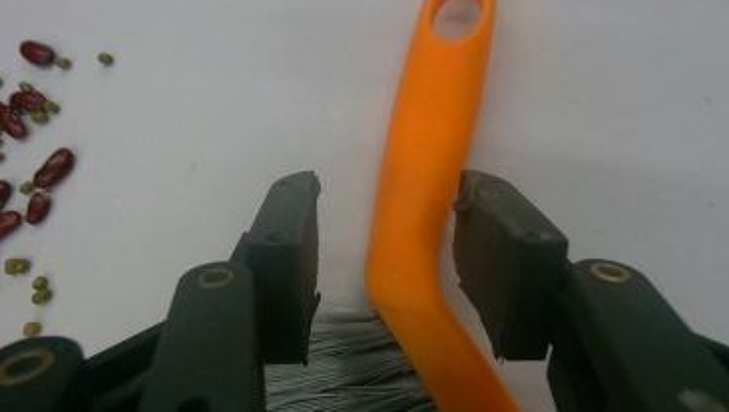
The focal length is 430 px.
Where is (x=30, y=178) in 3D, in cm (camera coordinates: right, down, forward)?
(-12.3, -1.0, 15.6)

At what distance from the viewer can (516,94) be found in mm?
139

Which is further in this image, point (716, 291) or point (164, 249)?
point (164, 249)

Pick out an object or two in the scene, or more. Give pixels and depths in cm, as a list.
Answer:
- orange handle (427,172): 11.9 cm

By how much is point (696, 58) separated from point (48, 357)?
6.94 inches

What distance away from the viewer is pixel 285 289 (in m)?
0.078

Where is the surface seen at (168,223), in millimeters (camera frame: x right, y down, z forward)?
(-66, 6, 143)

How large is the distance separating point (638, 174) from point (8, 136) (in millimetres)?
220

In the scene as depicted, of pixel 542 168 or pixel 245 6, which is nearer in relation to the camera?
pixel 542 168

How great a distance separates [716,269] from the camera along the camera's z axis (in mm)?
118

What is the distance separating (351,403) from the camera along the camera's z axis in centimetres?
12.0

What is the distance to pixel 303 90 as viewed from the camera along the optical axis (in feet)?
0.493

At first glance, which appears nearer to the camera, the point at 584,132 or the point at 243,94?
the point at 584,132

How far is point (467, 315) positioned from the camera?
120 mm

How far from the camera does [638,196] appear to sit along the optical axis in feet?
0.412

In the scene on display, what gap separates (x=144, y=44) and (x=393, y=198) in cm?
12.0

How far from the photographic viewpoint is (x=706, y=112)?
0.424 ft

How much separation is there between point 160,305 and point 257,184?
0.163 feet
